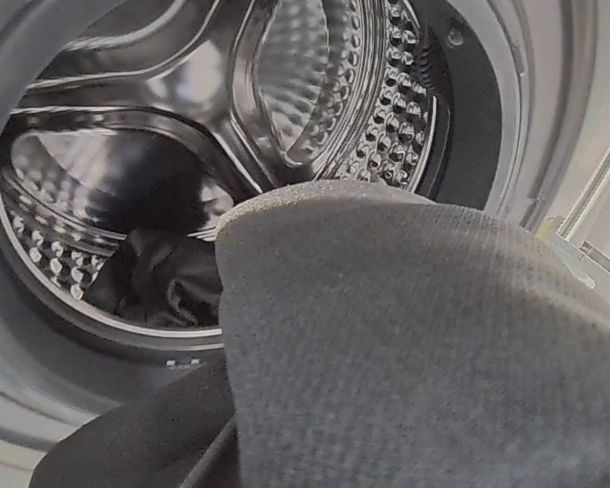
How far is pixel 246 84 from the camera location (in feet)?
1.337

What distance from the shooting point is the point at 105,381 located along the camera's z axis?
0.744 feet

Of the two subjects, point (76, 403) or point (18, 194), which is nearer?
point (76, 403)

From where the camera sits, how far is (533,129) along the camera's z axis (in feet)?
0.757

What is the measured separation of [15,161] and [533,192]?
1.669 ft

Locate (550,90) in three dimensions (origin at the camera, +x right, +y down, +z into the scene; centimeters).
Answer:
(16.1, -9.4, 21.1)

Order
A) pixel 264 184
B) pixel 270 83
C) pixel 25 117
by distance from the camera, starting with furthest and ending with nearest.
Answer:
pixel 264 184
pixel 270 83
pixel 25 117

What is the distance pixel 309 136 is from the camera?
52.0 cm

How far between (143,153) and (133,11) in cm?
15.9

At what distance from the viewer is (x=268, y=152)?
492mm

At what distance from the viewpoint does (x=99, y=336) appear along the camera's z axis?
249 millimetres

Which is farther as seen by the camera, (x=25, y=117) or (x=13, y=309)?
(x=25, y=117)

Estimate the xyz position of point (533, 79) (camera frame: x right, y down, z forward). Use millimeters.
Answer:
(141, -96, 200)

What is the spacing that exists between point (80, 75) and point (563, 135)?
0.441 metres

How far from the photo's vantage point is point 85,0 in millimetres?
86

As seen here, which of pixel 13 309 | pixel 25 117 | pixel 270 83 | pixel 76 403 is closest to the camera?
pixel 13 309

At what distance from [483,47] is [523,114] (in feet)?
0.248

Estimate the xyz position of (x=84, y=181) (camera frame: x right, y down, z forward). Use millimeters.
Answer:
(-254, -65, 405)

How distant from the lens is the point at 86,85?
1.122 feet

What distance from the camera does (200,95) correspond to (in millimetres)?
392

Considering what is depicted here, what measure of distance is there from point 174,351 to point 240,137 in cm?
26.6

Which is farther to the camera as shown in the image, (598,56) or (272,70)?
(272,70)

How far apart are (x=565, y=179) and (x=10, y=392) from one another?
412 millimetres
